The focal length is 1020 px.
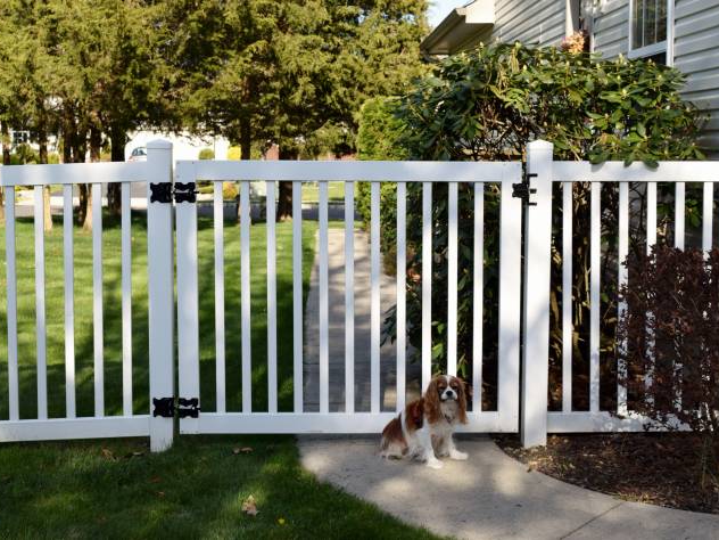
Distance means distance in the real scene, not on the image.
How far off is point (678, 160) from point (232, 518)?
3370 millimetres

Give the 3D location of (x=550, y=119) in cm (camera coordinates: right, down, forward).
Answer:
(116, -92, 622)

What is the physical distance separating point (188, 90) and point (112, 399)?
1643cm

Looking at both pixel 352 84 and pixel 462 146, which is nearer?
pixel 462 146

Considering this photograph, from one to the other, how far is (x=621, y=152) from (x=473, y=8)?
9525mm

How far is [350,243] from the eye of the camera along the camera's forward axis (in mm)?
5466

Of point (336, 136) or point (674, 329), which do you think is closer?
point (674, 329)

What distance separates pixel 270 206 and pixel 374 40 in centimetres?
1973

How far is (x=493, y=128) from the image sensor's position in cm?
633

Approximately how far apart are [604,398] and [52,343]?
494 cm

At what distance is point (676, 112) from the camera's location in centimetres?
592

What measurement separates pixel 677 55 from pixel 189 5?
54.3 feet

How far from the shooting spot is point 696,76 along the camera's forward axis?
641 cm

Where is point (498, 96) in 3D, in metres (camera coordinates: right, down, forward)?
(0.82, -1.02, 5.96)

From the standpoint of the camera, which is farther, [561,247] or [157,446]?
[561,247]

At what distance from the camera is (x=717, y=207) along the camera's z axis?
6068mm

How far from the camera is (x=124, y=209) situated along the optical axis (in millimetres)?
5304

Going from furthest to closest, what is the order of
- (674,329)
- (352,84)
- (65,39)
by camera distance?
(352,84)
(65,39)
(674,329)

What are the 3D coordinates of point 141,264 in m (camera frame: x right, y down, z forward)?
(-3.15, -0.07, 14.80)

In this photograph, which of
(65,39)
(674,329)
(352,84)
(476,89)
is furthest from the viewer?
(352,84)

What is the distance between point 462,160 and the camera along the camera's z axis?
21.5 ft

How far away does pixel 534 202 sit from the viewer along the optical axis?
17.5 ft

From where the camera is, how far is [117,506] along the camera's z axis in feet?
14.8
